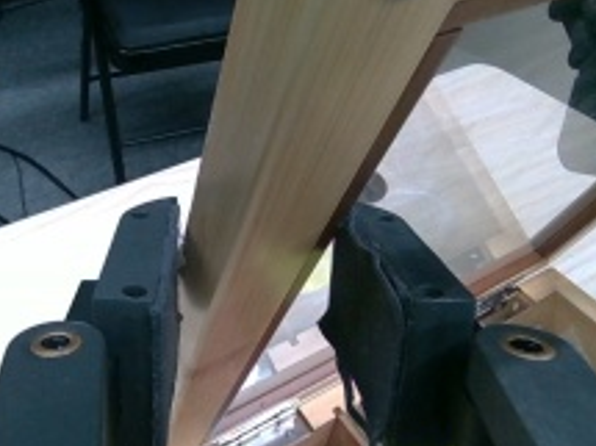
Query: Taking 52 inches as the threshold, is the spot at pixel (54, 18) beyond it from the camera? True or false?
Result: true
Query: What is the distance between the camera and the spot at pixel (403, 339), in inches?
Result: 3.1 inches
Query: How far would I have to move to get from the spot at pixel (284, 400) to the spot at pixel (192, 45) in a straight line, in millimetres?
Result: 955 millimetres
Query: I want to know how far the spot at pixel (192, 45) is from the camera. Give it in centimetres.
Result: 109.5 centimetres
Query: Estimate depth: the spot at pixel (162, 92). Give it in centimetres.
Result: 168.1 centimetres
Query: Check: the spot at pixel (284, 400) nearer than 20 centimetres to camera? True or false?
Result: false
